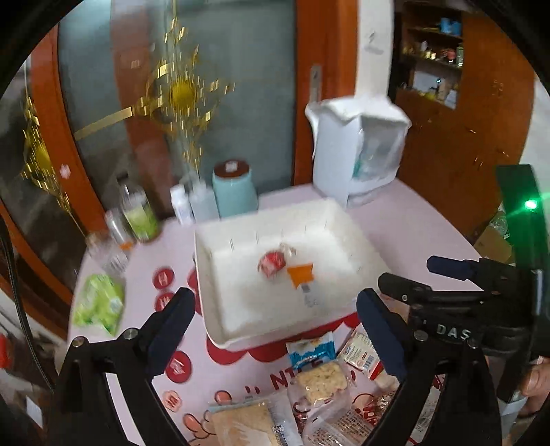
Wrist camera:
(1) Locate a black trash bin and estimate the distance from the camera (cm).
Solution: black trash bin not found
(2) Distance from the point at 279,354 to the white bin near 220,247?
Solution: around 26.0 cm
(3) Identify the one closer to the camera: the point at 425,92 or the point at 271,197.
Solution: the point at 271,197
